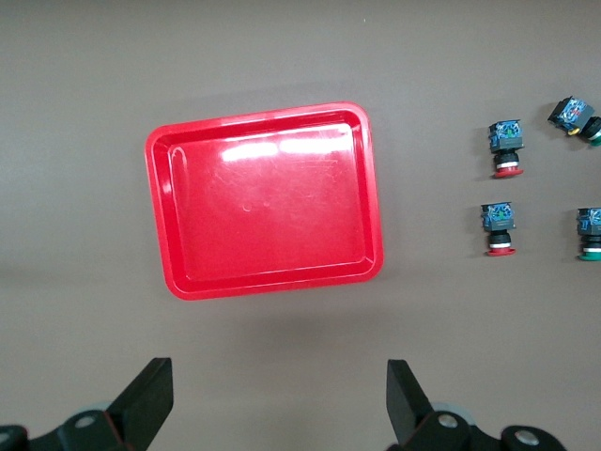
Width-wise, the red tray at (266, 196) comes in at 0.33 m.
